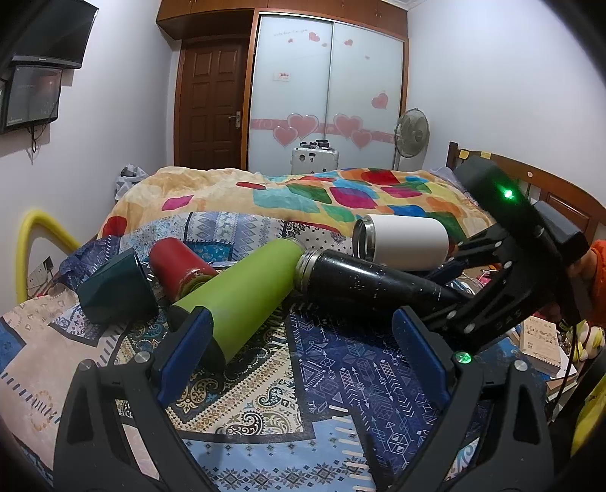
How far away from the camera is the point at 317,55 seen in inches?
64.49

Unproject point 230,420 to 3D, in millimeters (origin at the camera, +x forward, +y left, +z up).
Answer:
(128, 54, -129)

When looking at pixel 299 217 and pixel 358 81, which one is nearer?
pixel 299 217

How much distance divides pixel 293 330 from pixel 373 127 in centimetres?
228.9

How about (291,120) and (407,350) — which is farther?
(291,120)

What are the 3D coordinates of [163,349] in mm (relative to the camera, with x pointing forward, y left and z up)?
(72, 55, -41)

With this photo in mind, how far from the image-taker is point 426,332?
85 mm

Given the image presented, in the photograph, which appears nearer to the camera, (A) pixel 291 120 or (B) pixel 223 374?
(B) pixel 223 374

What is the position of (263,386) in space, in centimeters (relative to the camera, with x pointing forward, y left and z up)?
(16.0, 3.2, -11.5)

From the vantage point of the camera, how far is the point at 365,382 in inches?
6.57

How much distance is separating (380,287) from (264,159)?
2059mm

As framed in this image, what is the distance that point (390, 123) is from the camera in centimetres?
201.6

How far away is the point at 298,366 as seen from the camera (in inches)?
7.19

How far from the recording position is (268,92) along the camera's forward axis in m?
1.769

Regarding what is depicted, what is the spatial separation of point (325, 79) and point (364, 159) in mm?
884

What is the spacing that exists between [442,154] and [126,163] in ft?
8.597

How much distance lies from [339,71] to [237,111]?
1227 mm

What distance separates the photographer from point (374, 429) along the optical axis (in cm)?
12.4

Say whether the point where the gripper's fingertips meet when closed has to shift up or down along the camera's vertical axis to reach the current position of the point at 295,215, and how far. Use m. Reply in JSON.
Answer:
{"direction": "up", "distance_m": 0.106}

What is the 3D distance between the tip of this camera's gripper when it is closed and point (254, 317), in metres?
0.077

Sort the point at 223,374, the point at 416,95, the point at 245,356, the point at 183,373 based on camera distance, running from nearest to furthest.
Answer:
the point at 183,373 < the point at 223,374 < the point at 245,356 < the point at 416,95

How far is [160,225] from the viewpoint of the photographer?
1.637 ft

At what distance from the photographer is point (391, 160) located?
217.9 cm

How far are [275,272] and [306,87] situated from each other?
7.003 feet

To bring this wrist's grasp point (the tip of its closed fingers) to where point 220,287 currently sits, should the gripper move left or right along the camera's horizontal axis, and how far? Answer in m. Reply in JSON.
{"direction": "left", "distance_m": 0.068}

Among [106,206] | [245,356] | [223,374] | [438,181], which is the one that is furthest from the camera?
[106,206]

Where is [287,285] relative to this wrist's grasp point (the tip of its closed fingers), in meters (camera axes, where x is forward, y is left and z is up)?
(0.112, 0.016, -0.009)
